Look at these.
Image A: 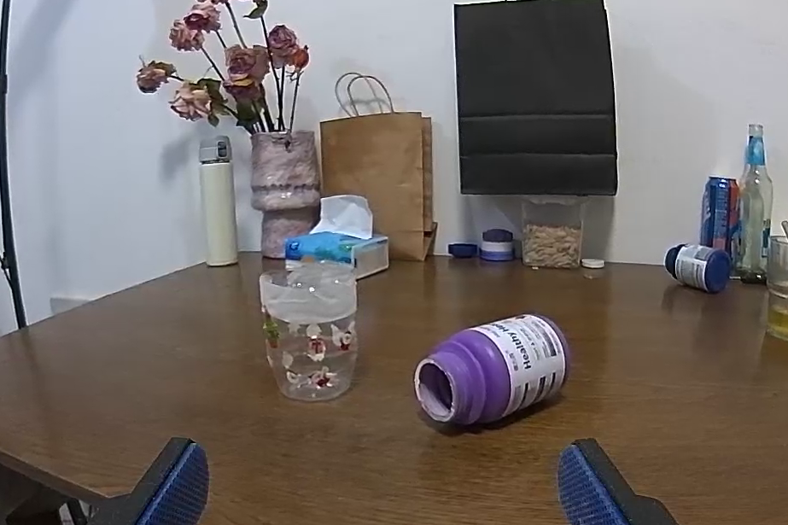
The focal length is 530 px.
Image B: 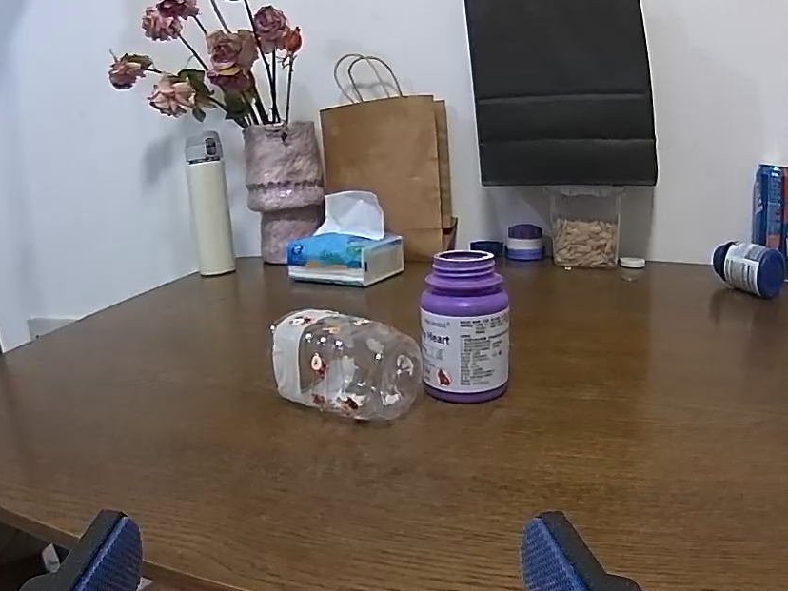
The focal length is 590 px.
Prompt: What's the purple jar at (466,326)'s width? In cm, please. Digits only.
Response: 6.1

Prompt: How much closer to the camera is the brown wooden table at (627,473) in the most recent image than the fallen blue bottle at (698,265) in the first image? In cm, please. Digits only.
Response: 34.7

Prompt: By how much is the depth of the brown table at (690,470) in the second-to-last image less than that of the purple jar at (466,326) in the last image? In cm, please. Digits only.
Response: 11.9

